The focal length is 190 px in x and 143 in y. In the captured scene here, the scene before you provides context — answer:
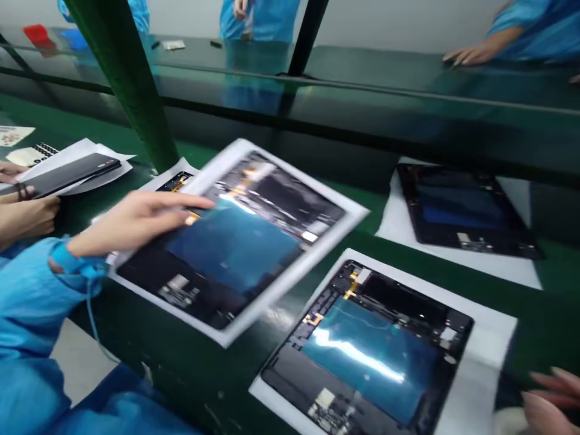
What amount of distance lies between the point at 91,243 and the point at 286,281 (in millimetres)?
216

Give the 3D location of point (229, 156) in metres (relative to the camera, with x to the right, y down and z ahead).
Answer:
(-0.063, -0.090, 0.211)

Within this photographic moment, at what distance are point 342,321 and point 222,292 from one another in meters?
0.178

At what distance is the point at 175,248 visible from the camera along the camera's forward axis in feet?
0.630

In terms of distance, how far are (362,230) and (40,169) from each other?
0.682 m

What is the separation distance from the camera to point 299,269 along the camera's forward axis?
0.254 meters

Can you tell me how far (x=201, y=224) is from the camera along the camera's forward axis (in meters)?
0.202

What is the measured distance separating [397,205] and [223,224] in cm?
35.7

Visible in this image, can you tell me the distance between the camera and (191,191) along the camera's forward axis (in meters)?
0.192

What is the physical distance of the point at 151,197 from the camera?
5.89 inches

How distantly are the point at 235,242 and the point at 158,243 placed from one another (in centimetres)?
9.0

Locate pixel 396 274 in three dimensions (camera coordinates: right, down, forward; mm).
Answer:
(141, 110, 366)

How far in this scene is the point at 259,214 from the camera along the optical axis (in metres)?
0.231

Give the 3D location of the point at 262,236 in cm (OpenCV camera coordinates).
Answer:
(-3.0, 2.9, 23.3)

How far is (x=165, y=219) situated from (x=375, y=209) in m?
0.400

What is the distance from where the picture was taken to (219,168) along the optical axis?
205mm

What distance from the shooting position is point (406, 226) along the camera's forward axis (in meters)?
0.439

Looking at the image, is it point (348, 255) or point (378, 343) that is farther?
point (348, 255)

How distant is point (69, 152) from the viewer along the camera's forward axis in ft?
1.007
